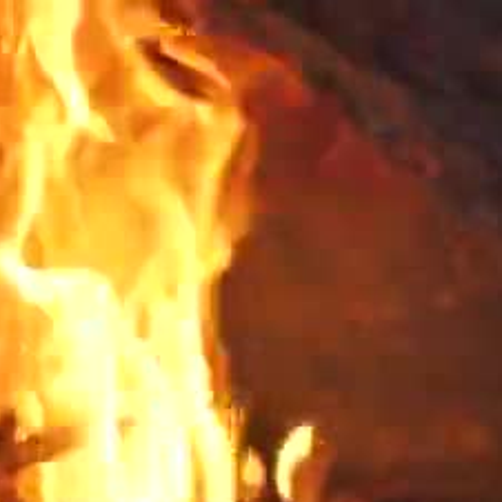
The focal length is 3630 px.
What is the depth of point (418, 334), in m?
2.423
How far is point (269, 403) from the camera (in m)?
2.489
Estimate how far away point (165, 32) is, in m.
2.397
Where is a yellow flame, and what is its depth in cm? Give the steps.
Location: (292, 458)
Endpoints: (280, 498), (305, 425)
Size in the image = sqrt((305 - 280)^2 + (498 - 425)^2) = 77 px
True size: about 5.2 cm
Depth = focal length * true size / size in the image = 3630 * 5.2 / 77 = 245.1 cm
